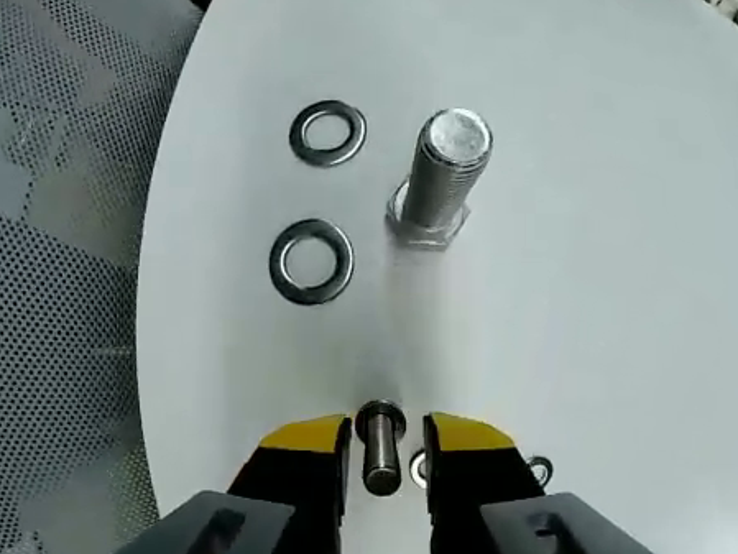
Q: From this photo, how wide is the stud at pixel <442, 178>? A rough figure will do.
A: 2cm.
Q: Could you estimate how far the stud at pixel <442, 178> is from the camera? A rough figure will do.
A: 9cm.
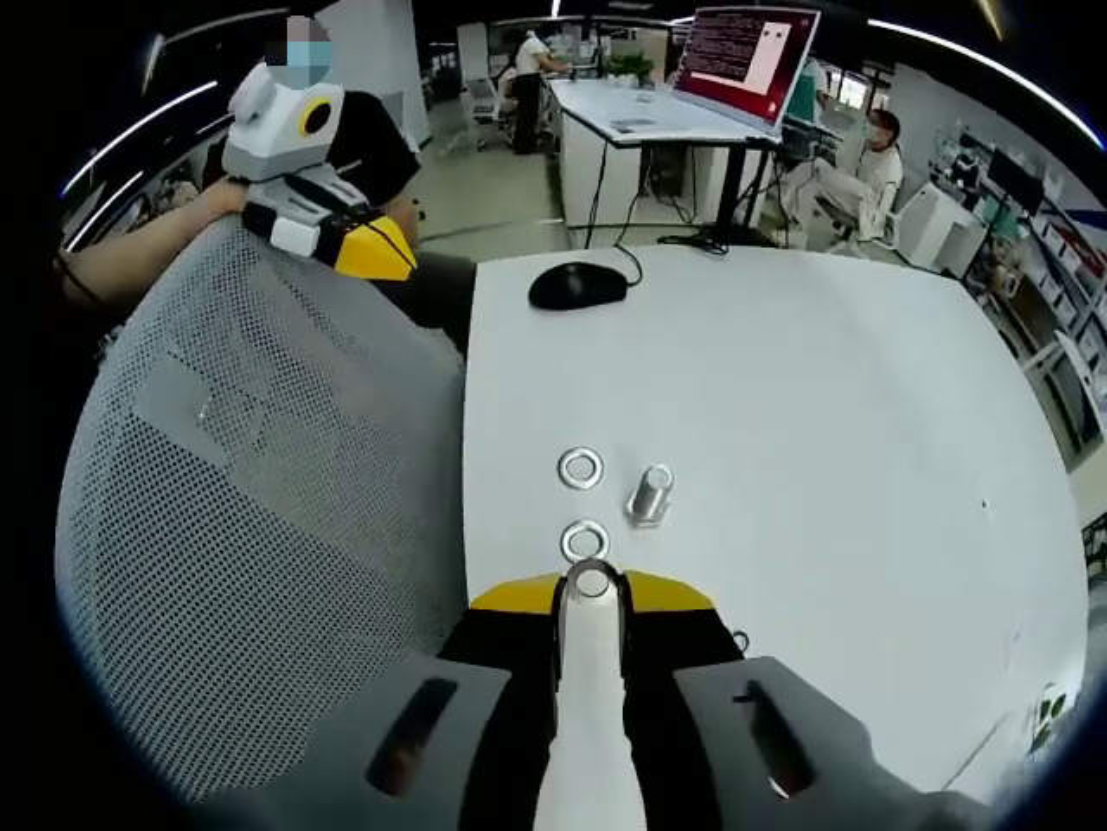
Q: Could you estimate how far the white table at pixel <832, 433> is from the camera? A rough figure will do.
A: 30cm.
